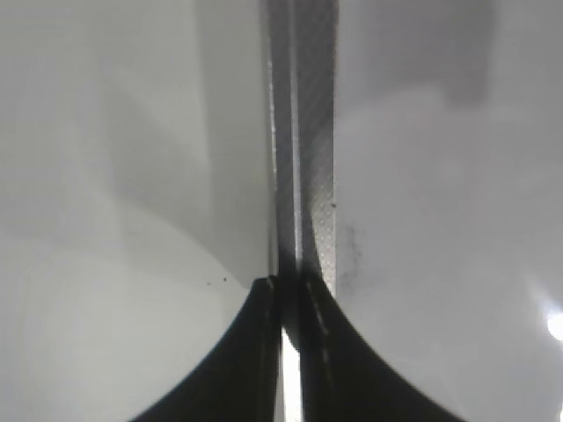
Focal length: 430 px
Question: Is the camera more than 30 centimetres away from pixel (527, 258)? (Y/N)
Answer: N

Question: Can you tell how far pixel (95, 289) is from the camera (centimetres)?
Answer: About 12.3 centimetres.

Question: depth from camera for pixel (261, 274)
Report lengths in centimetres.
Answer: Looks like 12.6 centimetres.

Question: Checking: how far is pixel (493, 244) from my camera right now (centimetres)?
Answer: Approximately 13.1 centimetres.

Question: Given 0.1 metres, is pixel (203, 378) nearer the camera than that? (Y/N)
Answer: Y

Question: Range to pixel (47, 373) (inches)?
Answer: Depth: 5.1 inches.

